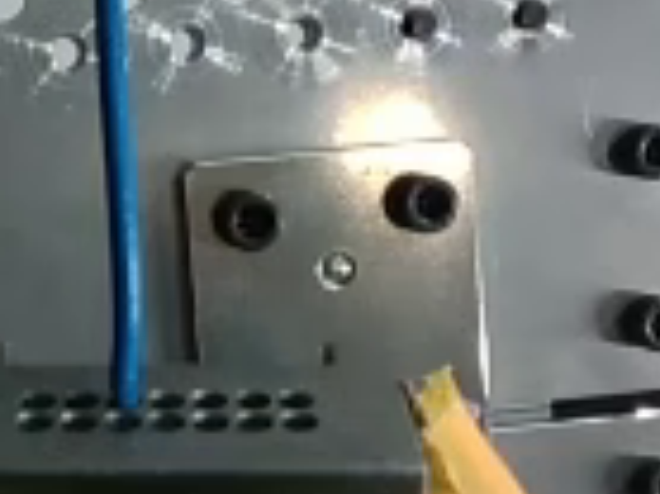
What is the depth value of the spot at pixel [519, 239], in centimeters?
It's 25.6 centimeters away.

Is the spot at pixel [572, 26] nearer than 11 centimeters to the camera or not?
No.

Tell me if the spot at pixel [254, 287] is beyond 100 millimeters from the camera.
Yes.

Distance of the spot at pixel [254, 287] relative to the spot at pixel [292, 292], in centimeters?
roughly 0.7 centimeters

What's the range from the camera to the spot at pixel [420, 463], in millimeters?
Estimated at 117 millimeters.

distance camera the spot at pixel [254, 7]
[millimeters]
The depth is 239 millimeters.

